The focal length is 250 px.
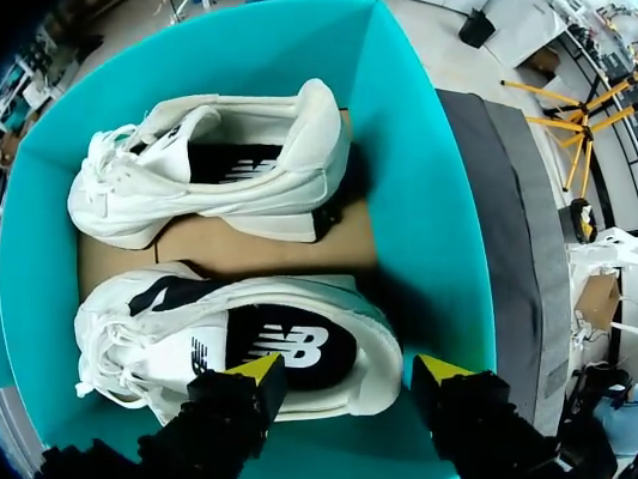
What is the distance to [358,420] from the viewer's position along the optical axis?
5.77 inches

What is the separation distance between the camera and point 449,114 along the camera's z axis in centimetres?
25.7

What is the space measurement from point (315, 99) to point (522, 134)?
0.36 m

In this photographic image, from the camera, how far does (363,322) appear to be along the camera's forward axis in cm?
10.8

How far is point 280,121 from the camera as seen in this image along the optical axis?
16.1 cm

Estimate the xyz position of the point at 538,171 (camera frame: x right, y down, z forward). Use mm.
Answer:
(315, -112, 257)

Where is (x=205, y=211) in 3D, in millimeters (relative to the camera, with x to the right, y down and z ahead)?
(-75, -20, 153)

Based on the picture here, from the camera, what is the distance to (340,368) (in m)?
0.15

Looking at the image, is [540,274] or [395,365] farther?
[540,274]

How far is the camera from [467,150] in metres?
0.25

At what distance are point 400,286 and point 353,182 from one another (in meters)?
0.11

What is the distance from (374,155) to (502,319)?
0.23m

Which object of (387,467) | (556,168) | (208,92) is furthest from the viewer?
(556,168)

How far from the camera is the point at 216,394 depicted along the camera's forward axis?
0.07m

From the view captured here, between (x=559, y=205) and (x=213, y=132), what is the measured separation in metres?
1.90

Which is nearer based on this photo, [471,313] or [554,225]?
[471,313]

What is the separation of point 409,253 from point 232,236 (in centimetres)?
15.0

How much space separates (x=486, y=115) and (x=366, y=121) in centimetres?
22.1

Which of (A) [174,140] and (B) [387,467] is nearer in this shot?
(B) [387,467]

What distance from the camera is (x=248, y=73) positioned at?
17.2 cm

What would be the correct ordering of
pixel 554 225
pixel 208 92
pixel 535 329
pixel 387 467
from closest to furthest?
pixel 387 467
pixel 208 92
pixel 535 329
pixel 554 225

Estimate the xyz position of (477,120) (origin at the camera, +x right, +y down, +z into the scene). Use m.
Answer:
(0.202, -0.167, 0.260)

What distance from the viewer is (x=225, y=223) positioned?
218 mm
